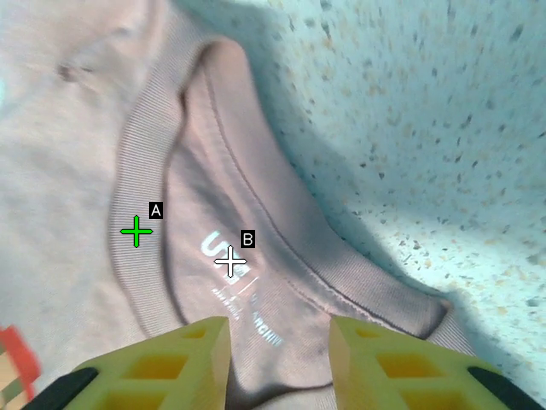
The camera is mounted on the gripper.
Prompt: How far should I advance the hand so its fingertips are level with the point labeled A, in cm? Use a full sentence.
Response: Only counting the approach direction, the point labeled A is forward of the fingertip plane by 6.1 cm.

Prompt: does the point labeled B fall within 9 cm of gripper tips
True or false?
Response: True.

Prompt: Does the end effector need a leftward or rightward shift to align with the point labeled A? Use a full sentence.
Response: From the hand's current position, the point labeled A is to the left.

